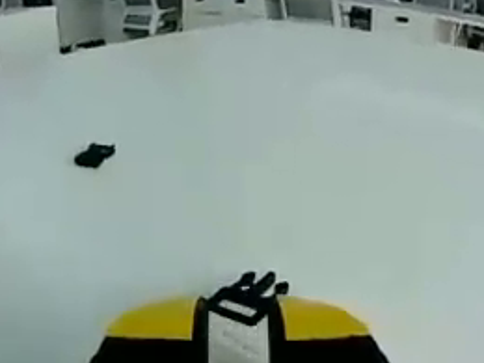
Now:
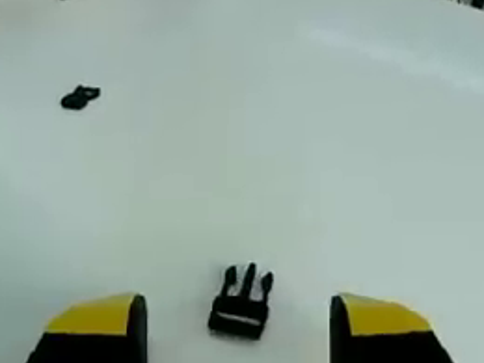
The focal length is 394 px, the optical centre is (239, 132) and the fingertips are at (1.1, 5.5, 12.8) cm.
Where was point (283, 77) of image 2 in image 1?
[294, 130]
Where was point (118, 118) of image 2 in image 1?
[131, 174]
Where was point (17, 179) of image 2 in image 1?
[29, 236]
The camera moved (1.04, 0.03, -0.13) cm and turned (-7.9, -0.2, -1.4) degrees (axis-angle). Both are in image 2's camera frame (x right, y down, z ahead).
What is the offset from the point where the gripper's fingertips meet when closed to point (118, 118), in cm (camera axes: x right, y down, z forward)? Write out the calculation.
In image 1: (131, 174)
Lens distortion: small
With the camera's turn undone = (131, 174) rotated by (7.9, 0.2, 1.4) degrees = (133, 117)
Disparity in x = 133 - 118 = 15 px
Pixels from centre = 133 - 239 = -106 px
Depth = (focal length × move right - pixels from centre × move ahead) / disparity = (394 × 1.04 - (-106) × (-0.13)) / 15 = (409.76 - 13.78) / 15 = 395.98 / 15 = 26.4 cm
Right of the camera ≈ -8.4 cm
Down from the camera ≈ -1.0 cm
From the fingertips = (right, down, depth) - fingertips = (-8.4, -1.0, 26.4) - (1.1, 5.5, 12.8) = (-9.5, -6.5, 13.6) cm
Is that point where the fingertips would close? no
